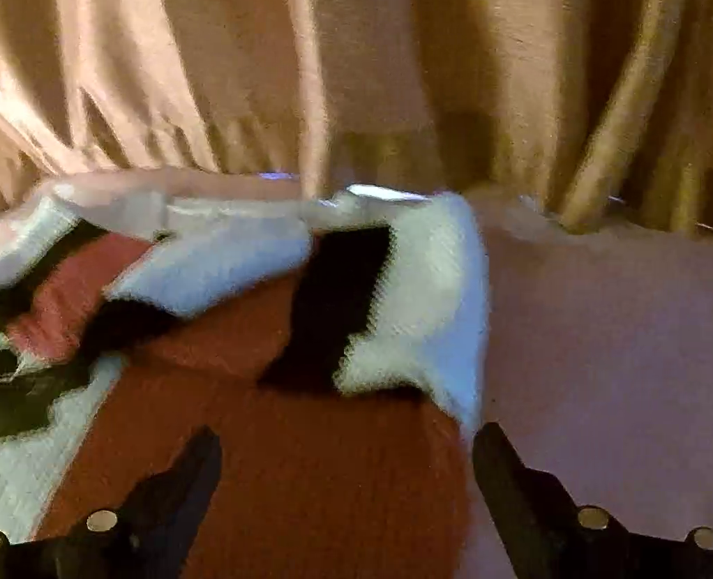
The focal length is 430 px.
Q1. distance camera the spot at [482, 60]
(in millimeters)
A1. Roughly 297 mm from the viewpoint.

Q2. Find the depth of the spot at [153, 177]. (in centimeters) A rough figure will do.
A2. About 46 cm from the camera.

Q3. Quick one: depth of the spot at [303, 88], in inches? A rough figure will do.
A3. It's 13 in away.

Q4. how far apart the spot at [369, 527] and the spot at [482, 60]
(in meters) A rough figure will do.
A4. Estimated: 0.32 m.

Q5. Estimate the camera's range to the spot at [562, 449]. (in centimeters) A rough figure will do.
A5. Estimated at 19 cm.

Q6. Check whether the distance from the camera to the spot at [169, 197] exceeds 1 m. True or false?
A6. false

